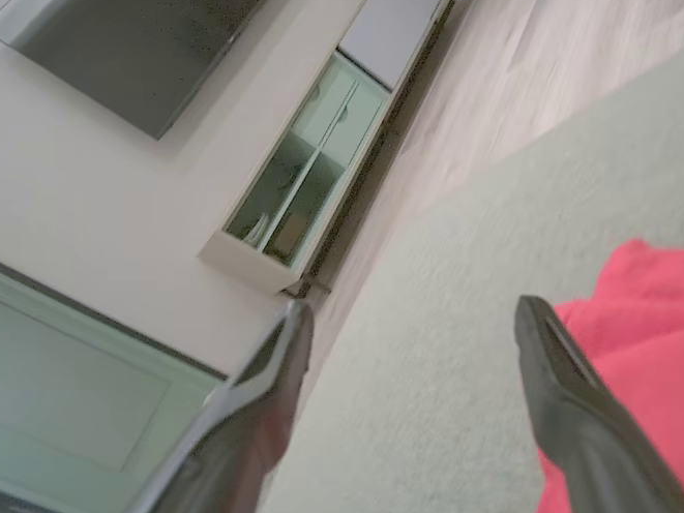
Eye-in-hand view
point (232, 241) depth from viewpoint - 82 in
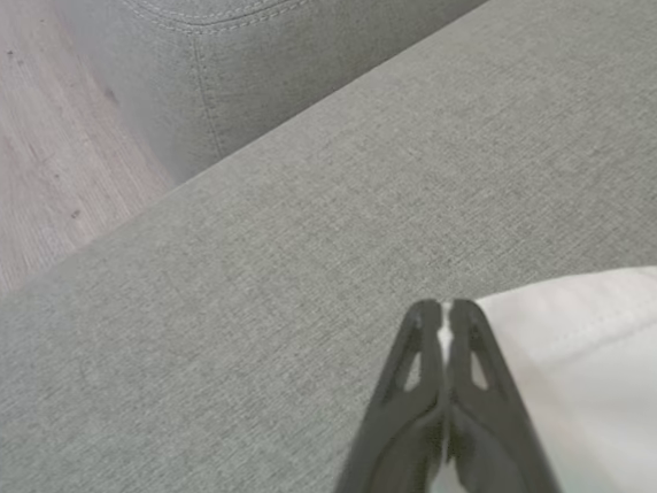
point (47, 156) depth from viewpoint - 32 in
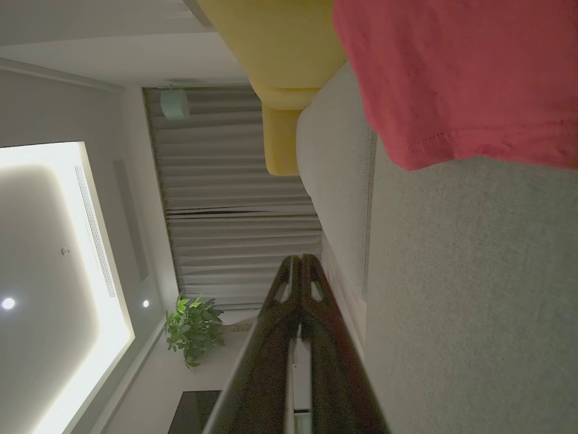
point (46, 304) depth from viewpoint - 85 in
